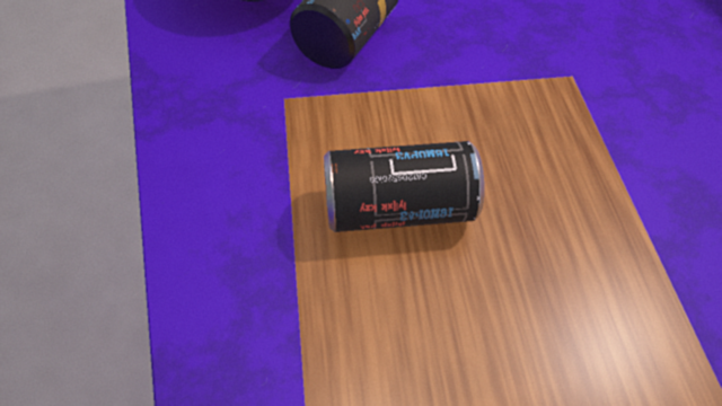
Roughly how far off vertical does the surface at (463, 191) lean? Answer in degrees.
40
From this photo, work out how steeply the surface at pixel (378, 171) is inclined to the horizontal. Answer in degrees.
16
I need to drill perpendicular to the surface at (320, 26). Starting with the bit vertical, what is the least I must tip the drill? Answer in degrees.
90
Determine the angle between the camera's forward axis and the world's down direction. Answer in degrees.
37
